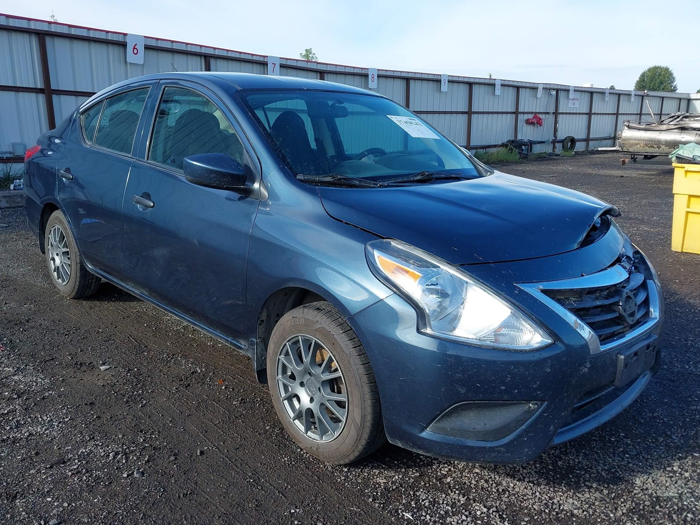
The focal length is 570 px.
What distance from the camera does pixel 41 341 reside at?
383 centimetres

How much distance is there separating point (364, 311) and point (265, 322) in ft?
2.35

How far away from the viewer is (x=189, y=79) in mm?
3388

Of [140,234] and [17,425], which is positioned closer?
[17,425]

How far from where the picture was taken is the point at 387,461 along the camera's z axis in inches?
102

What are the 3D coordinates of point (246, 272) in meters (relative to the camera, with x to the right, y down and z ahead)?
(-0.50, 0.05, 2.72)

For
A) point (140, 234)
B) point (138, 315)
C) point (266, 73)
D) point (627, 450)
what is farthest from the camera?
point (266, 73)

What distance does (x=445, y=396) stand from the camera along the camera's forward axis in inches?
83.3

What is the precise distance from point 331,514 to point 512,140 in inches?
913

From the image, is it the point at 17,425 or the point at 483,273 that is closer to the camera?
the point at 483,273

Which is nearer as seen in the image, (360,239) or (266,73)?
(360,239)

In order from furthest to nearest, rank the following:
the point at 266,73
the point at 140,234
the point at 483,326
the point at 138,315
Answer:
the point at 266,73 > the point at 138,315 > the point at 140,234 > the point at 483,326

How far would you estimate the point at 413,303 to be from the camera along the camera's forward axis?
7.03 ft

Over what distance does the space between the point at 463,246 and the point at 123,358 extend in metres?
2.42

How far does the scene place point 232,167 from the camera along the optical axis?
2746mm

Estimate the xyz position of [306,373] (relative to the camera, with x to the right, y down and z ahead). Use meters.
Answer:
(-0.20, 0.50, 2.55)

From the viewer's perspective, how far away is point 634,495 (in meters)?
2.38

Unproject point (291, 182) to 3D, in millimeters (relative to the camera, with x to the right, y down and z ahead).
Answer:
(-276, -379, 2682)

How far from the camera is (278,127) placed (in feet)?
9.83

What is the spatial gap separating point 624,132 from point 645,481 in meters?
16.9

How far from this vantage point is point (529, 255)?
2.32 meters

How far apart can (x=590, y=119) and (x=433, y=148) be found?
94.7ft

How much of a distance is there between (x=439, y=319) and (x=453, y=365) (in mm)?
174
